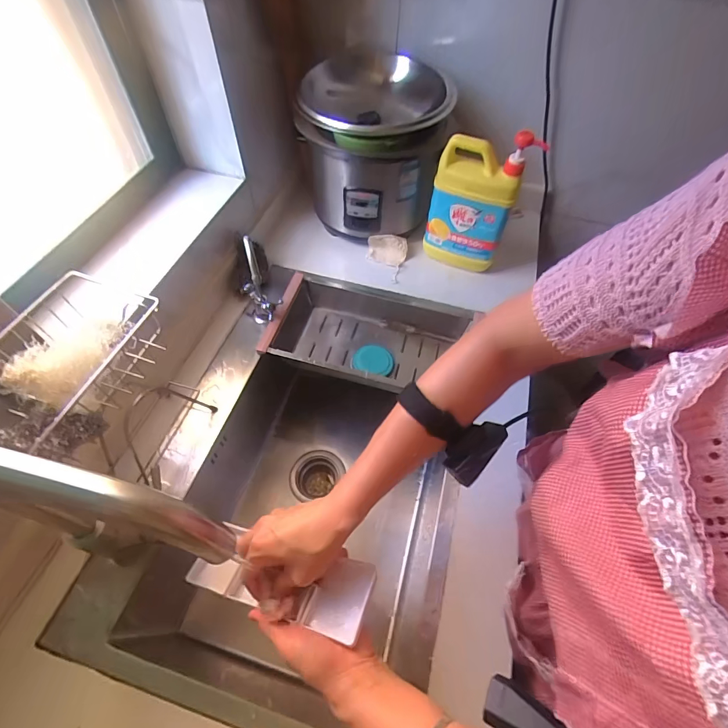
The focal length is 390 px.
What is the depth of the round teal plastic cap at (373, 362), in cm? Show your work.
Endpoints: (351, 360), (394, 360)
True size ≈ 8.3 cm
Size in the image = 394 - 351 = 43 px
Depth = focal length * true size / size in the image = 390 * 8.3 / 43 = 75.3 cm
